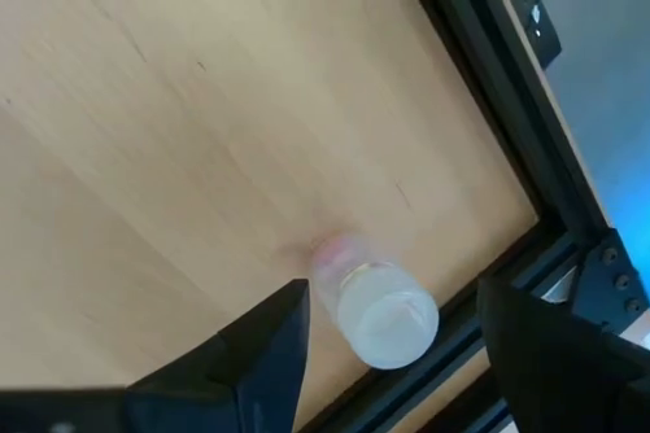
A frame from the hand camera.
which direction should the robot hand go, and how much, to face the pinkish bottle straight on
left 0.3 cm, then down 1.6 cm
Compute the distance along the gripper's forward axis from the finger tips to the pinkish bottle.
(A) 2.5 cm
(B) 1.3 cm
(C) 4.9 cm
A
